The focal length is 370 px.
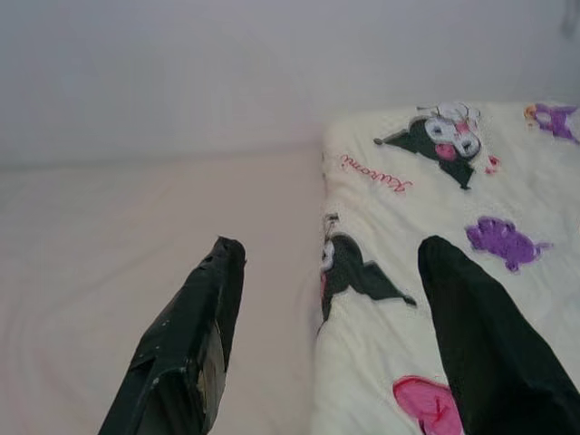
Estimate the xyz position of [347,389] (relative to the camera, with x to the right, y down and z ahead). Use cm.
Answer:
(5.8, 18.3, 39.8)

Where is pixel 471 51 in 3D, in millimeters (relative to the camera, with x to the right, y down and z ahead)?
(404, -381, 838)

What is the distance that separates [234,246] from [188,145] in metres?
0.911

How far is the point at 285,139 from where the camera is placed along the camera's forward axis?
0.947m

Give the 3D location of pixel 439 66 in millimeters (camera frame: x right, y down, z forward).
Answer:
(338, -352, 854)

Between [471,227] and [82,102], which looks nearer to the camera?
[471,227]

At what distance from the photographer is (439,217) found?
2.055 ft

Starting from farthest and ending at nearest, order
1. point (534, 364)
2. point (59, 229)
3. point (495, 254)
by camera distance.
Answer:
point (59, 229), point (495, 254), point (534, 364)

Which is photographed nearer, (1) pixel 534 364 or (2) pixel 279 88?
(1) pixel 534 364

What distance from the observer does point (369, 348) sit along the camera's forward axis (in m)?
0.437

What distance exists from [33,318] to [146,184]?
375mm

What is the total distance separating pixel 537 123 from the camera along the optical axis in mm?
787

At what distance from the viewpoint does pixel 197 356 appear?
2.54 inches

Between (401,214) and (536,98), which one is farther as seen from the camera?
(536,98)

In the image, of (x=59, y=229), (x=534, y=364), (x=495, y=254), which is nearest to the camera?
(x=534, y=364)

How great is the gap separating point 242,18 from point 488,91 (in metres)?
0.603

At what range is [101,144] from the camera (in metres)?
0.951

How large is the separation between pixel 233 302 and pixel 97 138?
100.4cm

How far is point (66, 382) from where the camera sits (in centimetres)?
51.6

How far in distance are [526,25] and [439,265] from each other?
969mm

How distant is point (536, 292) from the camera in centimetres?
48.6

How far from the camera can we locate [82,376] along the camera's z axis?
0.521 metres

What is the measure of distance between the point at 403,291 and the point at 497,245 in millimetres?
178
